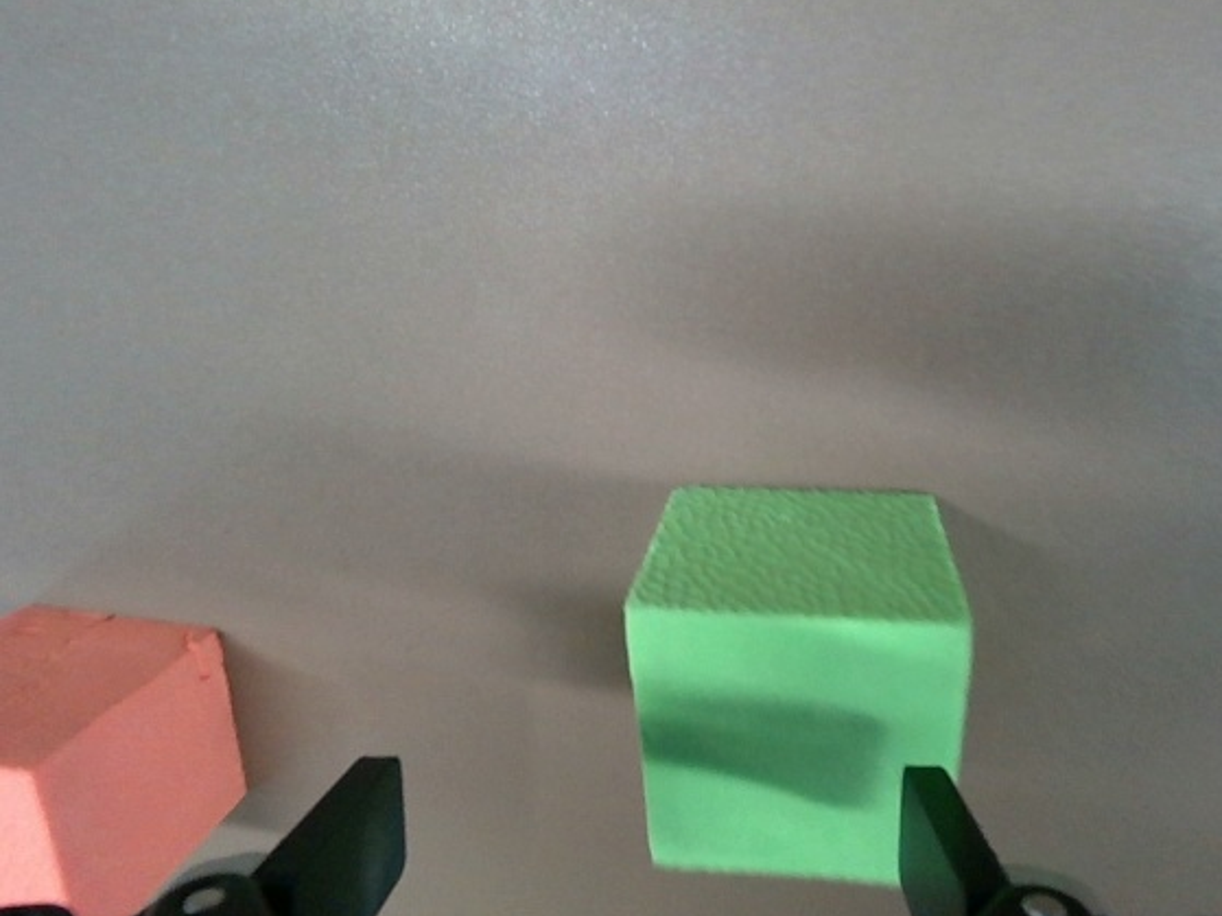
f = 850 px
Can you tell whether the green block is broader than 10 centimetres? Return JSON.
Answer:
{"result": false}
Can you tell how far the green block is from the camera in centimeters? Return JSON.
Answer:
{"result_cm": 14.8}
